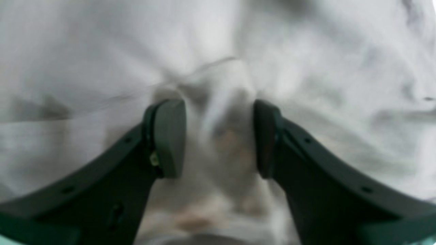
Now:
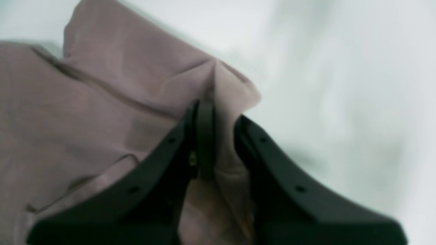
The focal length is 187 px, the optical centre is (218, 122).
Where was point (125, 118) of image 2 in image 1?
out of view
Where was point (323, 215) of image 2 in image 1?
on the gripper
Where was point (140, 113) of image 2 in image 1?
out of view
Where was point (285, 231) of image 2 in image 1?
on the gripper
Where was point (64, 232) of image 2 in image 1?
on the gripper
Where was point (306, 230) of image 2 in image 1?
on the gripper
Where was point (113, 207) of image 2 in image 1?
on the gripper
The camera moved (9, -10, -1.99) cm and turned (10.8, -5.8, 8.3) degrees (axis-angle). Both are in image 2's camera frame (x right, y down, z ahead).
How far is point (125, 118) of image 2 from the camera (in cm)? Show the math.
Same point in image 1: out of view, so can't triangulate
Depth ≈ 14.2 cm
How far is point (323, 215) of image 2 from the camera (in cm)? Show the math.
Same point in image 1: it moves with the camera, so can't triangulate
Depth ≈ 4.8 cm
